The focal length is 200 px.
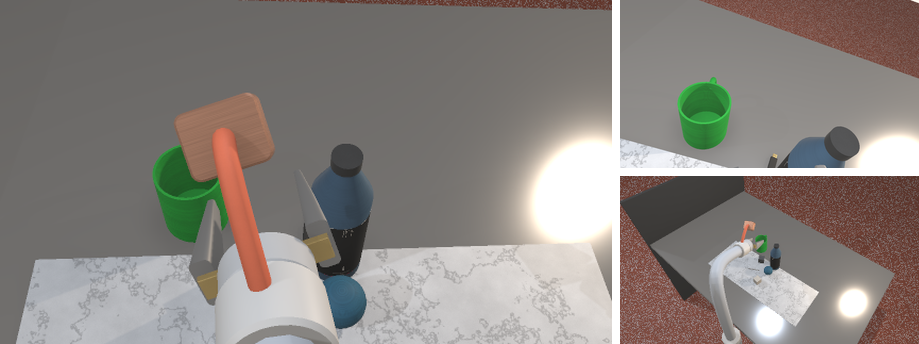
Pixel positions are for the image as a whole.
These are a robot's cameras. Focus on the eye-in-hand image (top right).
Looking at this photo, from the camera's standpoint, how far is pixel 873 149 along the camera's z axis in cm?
43.1

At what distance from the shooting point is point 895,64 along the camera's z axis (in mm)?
2230

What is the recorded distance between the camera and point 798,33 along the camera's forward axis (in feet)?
7.08

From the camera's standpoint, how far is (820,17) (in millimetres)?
2532

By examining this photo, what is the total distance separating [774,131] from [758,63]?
0.19 metres

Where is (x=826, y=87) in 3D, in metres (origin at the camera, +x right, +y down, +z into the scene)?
(0.153, 0.008, 0.524)

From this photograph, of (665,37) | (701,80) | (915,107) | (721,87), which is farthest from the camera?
(915,107)

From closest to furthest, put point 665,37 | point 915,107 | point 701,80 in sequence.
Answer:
point 701,80 < point 665,37 < point 915,107

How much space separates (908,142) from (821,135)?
0.23 meters

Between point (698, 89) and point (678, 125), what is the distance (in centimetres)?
8.9

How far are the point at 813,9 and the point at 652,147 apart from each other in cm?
270.0

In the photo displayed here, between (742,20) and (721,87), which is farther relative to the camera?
(742,20)

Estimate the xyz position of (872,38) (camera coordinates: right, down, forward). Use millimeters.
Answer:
(1318, -585, 2514)

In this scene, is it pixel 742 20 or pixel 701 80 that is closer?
pixel 701 80

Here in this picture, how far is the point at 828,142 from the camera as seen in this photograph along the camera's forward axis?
187 millimetres

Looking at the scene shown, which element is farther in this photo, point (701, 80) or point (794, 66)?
point (794, 66)

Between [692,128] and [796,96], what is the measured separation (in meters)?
0.26

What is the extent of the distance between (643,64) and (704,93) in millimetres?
193

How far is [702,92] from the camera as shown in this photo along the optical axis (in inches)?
13.33

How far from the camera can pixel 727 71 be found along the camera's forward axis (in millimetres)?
474

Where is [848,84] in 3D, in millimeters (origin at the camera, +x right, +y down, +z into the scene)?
(223, -1, 554)

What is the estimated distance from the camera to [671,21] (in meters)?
0.54

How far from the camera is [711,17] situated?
60.2cm
